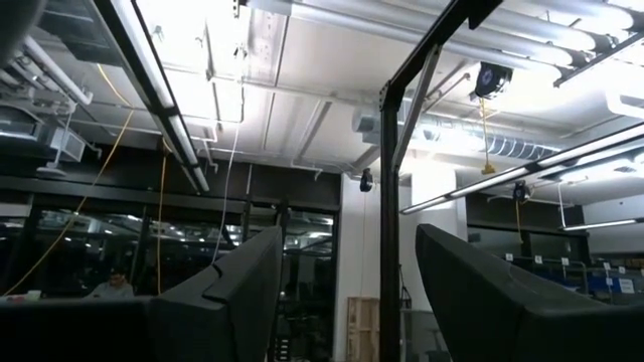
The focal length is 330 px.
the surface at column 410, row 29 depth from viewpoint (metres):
1.74
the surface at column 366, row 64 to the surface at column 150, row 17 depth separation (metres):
0.45
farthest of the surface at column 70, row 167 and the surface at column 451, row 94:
surface at column 70, row 167
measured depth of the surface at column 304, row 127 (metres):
4.11
